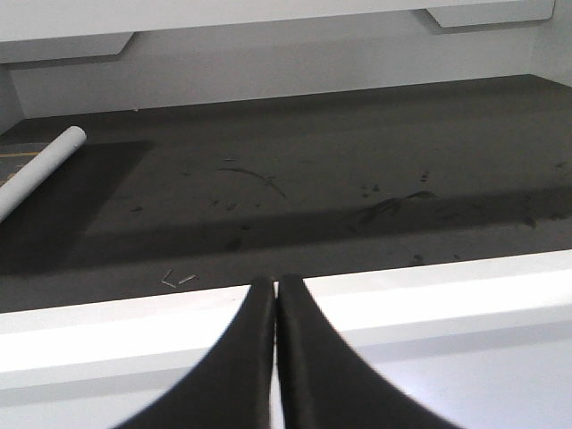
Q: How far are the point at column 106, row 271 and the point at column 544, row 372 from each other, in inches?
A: 16in
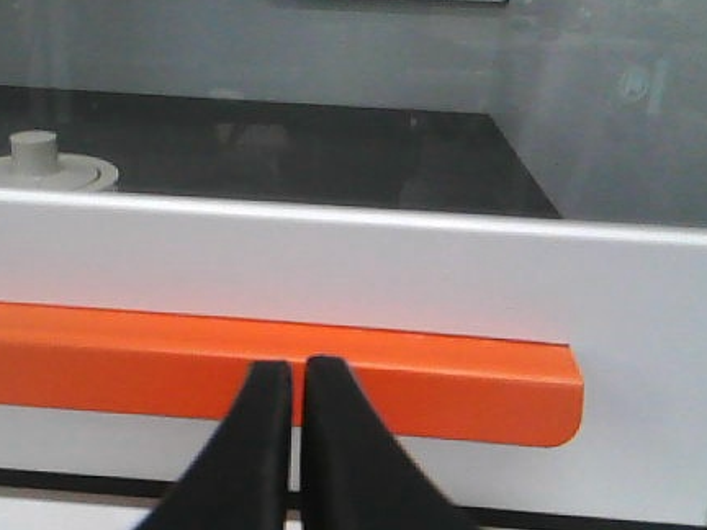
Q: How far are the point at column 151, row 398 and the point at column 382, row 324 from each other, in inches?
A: 3in
